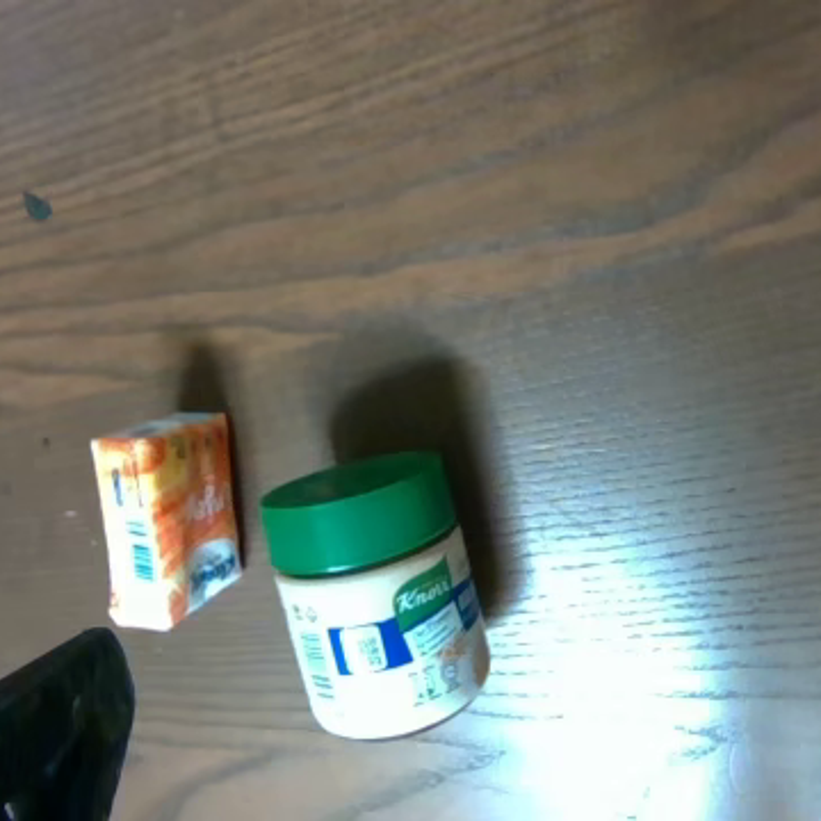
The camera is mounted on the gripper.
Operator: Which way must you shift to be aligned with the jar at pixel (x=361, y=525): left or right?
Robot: Left
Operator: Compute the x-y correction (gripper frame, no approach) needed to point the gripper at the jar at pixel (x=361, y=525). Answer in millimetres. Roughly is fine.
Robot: Left by 39 mm, then down by 58 mm
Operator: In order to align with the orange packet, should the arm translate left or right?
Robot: Left
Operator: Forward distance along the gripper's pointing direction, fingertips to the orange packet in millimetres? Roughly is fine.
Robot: 169 mm
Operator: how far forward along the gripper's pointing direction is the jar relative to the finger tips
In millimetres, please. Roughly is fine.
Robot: 123 mm
